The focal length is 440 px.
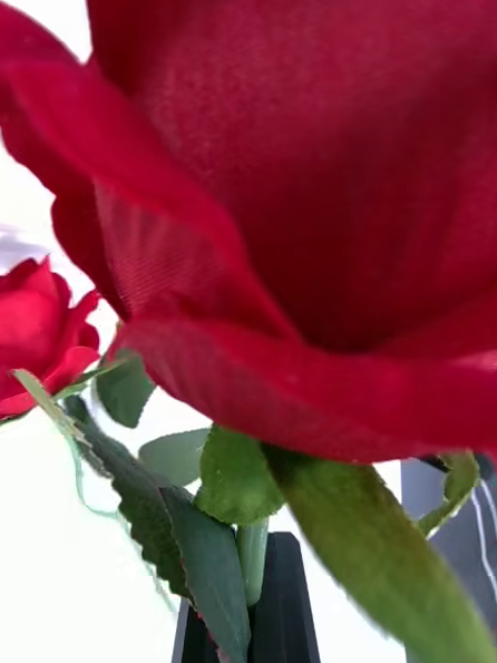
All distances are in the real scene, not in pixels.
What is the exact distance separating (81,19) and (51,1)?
0.69 inches

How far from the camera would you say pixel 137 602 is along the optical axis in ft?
0.921

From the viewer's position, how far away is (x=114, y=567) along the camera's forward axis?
0.272 metres

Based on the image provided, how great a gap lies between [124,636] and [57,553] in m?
0.077

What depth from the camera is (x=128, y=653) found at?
0.278 m

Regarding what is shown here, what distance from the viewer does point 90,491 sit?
0.264 metres

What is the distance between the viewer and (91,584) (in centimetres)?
26.3

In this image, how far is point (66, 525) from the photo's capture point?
0.254 m

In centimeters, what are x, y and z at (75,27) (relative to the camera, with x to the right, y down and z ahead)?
(-10.5, -18.5, 25.9)

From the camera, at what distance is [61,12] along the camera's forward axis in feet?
0.835

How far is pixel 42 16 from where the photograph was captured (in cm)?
24.8

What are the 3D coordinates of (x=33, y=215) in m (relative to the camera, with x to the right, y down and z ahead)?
(-0.120, -0.065, 0.241)

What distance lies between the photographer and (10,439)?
0.237m

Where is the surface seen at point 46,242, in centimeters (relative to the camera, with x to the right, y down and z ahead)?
(-11.5, -5.1, 24.4)
